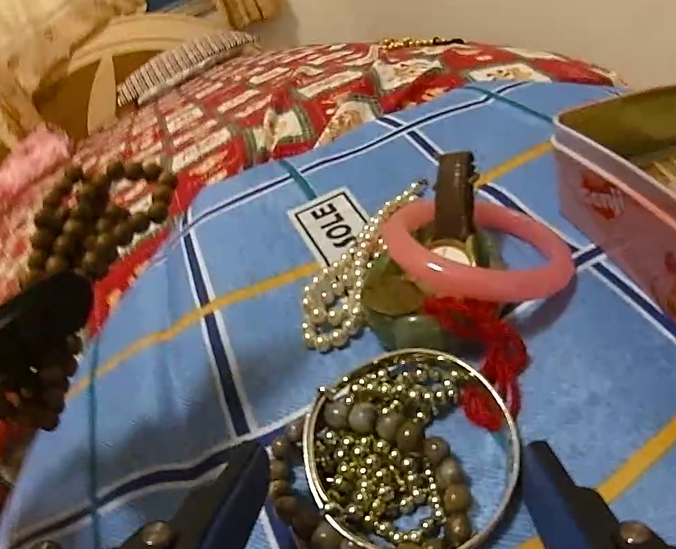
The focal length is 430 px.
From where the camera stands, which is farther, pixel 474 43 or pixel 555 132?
pixel 474 43

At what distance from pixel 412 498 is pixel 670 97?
0.231 metres

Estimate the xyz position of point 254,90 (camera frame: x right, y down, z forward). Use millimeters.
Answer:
(-156, -339, 712)

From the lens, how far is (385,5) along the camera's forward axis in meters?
1.814

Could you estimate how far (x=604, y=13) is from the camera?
3.075 feet

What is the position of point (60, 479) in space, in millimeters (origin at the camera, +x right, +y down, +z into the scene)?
(-135, 88, 151)

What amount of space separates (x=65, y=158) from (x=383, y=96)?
1534 mm

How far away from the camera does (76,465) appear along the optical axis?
0.503ft

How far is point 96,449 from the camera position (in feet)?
0.513

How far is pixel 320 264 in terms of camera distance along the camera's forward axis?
0.682 ft

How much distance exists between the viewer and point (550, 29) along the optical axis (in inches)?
45.71

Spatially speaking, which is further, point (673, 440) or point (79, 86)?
point (79, 86)

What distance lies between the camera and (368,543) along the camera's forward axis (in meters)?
0.094

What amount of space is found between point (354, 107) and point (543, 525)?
0.360m

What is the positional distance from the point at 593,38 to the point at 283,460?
149.0 cm

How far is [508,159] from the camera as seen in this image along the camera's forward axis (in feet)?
0.728

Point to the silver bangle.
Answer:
(510, 425)
